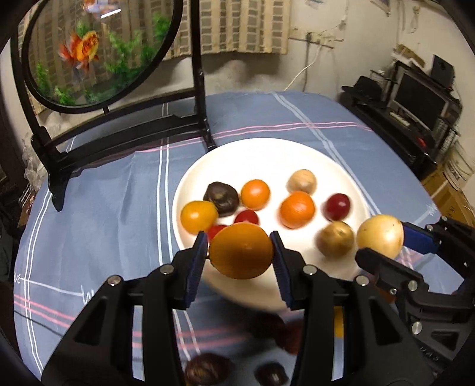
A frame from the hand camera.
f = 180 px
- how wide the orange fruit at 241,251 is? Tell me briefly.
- 3.8 cm, roughly.
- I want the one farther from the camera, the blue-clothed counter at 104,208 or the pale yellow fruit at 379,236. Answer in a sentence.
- The blue-clothed counter is deeper.
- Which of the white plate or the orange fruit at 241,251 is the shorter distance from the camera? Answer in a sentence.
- That would be the orange fruit.
